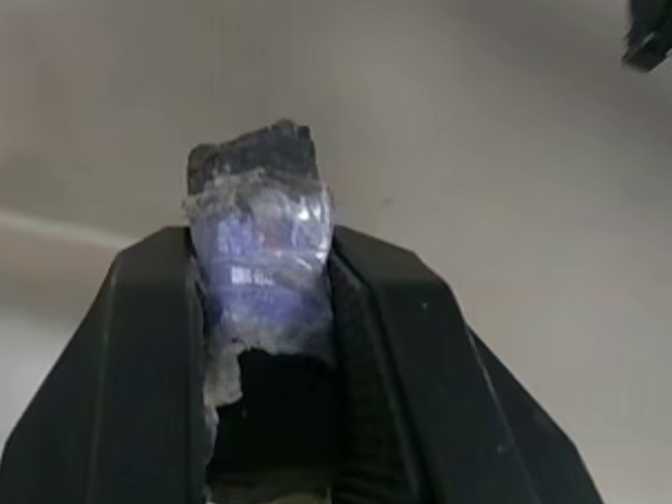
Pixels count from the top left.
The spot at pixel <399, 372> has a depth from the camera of 3 inches.
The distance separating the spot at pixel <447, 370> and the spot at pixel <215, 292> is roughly 1 inch.
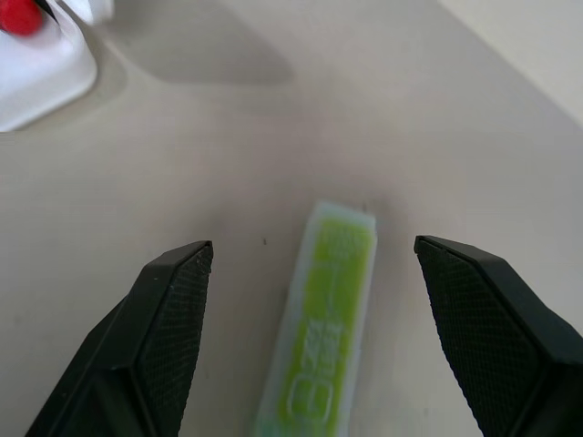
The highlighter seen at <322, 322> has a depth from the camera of 4 inches.
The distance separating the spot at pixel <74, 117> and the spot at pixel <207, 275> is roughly 4 inches.
